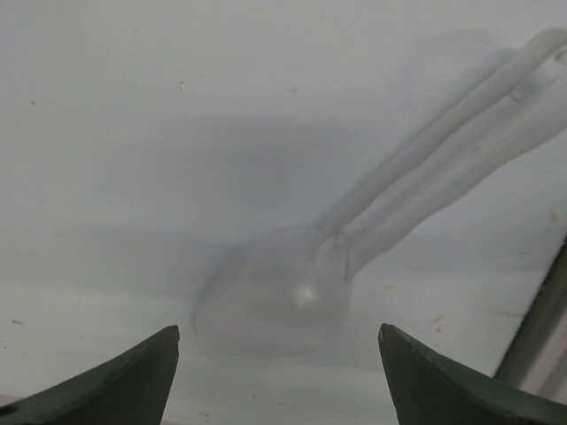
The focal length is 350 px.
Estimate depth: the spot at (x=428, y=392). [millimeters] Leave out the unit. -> 102
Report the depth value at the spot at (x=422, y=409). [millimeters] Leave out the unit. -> 105
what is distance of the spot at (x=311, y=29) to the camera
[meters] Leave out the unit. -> 0.130
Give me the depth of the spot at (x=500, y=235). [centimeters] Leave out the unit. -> 17.9
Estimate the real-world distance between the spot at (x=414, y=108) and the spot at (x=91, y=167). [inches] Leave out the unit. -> 6.8
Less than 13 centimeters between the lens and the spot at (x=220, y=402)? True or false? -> false
